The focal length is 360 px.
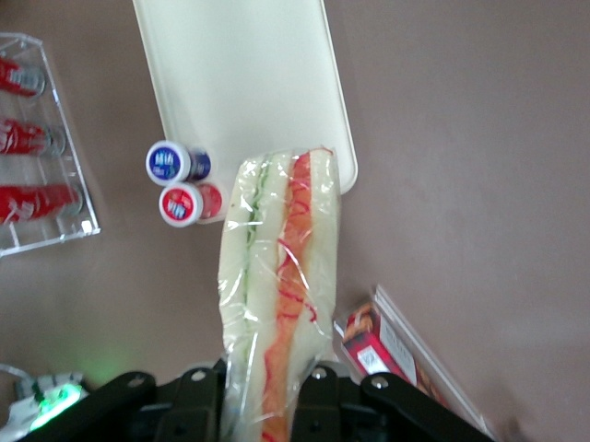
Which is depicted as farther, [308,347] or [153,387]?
[308,347]

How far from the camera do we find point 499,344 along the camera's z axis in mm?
479

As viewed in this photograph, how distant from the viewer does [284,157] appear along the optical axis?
0.476ft

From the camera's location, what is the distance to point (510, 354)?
478 mm

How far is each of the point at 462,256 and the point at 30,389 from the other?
780 millimetres

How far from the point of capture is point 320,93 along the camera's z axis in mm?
481

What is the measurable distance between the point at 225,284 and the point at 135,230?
49.9 centimetres

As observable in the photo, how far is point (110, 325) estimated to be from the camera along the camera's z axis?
605mm

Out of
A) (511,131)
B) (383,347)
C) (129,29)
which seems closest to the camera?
(383,347)

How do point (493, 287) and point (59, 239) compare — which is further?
point (59, 239)

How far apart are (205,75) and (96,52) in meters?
0.187

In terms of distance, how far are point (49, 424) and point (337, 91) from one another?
1.519 feet

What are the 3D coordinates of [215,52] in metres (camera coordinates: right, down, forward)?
(-0.119, -0.241, 0.504)

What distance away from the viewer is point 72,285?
61.0 cm

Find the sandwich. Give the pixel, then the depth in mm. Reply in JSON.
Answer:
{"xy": [277, 286], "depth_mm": 128}

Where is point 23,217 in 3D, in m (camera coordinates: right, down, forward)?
(-0.375, -0.005, 0.479)

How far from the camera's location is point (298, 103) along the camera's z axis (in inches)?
19.26

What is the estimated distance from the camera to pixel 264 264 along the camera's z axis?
130 millimetres
